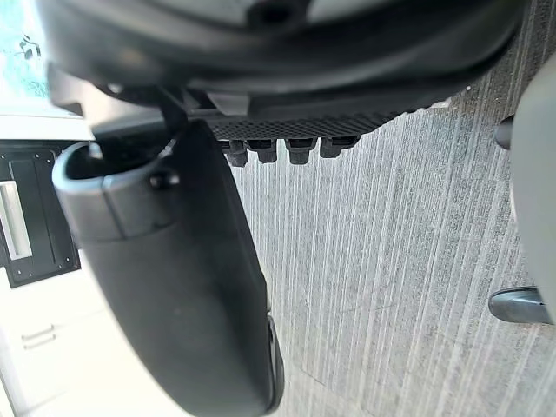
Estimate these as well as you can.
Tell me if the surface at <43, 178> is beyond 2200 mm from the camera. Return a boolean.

false

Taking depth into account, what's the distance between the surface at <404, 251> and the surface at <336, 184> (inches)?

9.4 in

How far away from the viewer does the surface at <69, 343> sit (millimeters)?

1381 mm

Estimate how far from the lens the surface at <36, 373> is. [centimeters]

127.6 cm

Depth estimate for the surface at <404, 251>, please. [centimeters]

62.7 cm

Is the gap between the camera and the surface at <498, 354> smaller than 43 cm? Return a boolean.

false

